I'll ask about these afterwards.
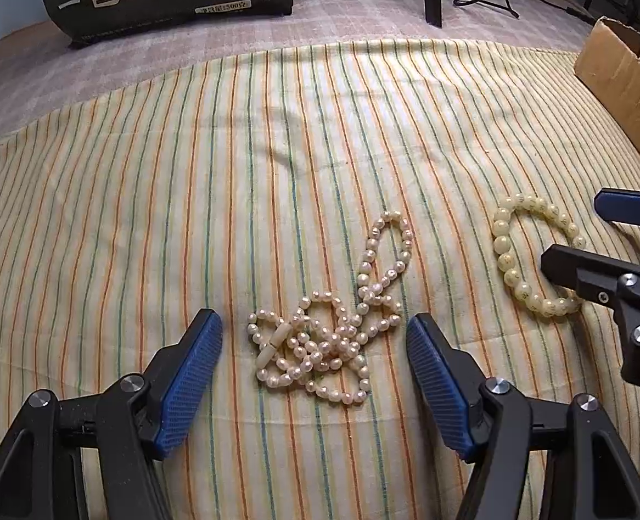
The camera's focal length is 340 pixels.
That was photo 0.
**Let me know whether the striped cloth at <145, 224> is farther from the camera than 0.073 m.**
Yep.

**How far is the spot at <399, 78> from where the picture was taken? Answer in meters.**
0.176

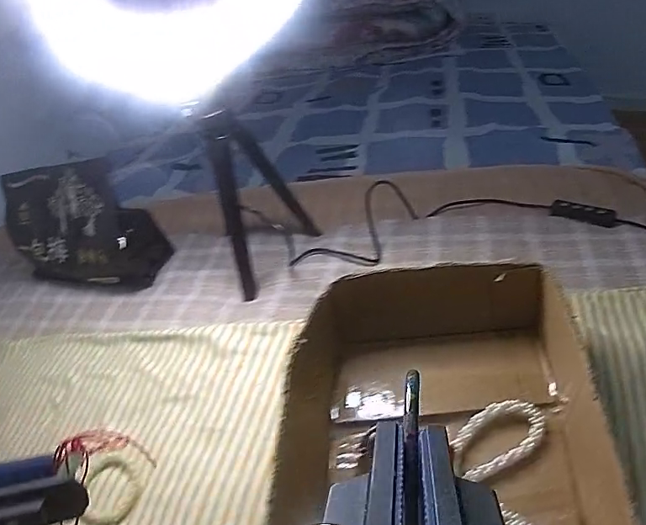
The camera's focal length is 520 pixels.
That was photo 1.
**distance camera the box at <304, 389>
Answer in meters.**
0.326

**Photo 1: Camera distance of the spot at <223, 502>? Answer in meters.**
0.317

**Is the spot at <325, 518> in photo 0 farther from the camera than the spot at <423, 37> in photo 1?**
Nope.

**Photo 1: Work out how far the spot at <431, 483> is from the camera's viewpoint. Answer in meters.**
0.094

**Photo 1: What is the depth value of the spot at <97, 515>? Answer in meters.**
0.323

